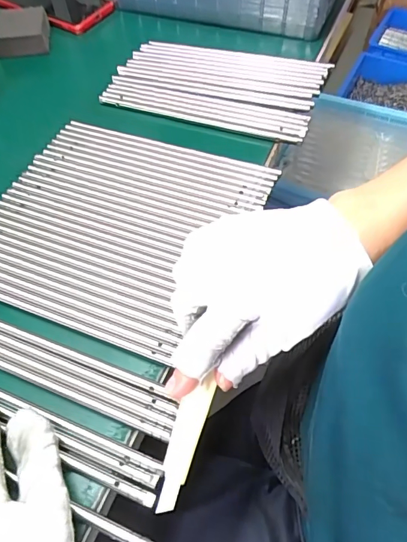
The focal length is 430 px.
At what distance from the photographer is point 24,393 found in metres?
0.287

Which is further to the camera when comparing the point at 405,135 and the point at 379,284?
the point at 405,135

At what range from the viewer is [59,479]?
24.0 cm

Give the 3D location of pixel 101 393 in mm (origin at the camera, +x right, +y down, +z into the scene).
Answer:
(-67, 80, 283)

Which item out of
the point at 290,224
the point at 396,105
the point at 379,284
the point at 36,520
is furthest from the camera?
the point at 396,105

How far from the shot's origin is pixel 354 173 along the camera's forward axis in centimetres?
76.3

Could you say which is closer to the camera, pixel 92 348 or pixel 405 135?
pixel 92 348

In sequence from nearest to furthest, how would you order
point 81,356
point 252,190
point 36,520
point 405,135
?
1. point 36,520
2. point 81,356
3. point 252,190
4. point 405,135

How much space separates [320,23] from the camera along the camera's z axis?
50.5 cm

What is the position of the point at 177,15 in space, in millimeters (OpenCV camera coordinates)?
(-32, -317, 536)

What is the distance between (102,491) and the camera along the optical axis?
255 mm

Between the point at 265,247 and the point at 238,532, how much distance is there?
25.8cm

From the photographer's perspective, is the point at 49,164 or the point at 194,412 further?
the point at 49,164

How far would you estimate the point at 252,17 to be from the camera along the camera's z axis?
51.7cm

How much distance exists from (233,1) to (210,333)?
0.439 m

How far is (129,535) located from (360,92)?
155.8 cm

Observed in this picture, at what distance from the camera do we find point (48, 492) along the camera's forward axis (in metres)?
0.233

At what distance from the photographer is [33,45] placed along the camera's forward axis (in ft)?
1.617

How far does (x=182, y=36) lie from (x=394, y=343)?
1.681ft

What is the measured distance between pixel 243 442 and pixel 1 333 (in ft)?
0.858

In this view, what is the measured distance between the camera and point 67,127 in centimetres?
42.6

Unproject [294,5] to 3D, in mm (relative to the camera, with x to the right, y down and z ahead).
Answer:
(103, -303, 495)

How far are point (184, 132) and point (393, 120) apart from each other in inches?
22.94
